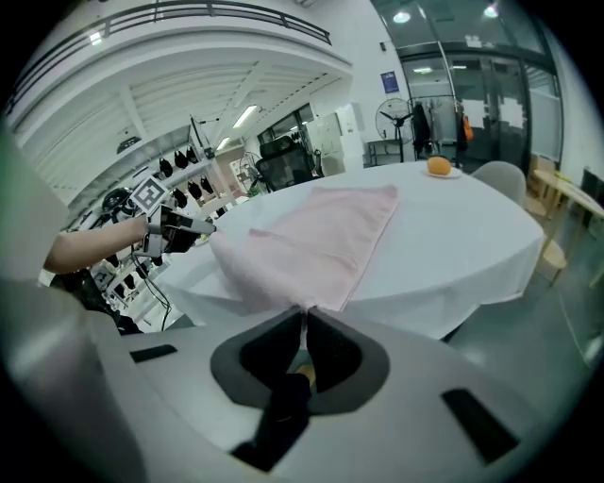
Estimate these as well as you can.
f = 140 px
Guess how far the spot at (385, 312) is from the lens.

roughly 17cm

What's the depth to the spot at (221, 175)?

roughly 118cm

From this vantage point, how far off is the spot at (355, 158)?

roughly 284cm

What's the distance from my viewpoint to the spot at (195, 232)?

roughly 27cm

Between the spot at (268, 152) and the spot at (351, 164), which is nearer the lens?

the spot at (268, 152)

Along the viewing direction, how far away is the spot at (426, 299)?

roughly 15cm

Please give distance of the spot at (385, 312) from the spot at (195, 232).

roughly 38cm

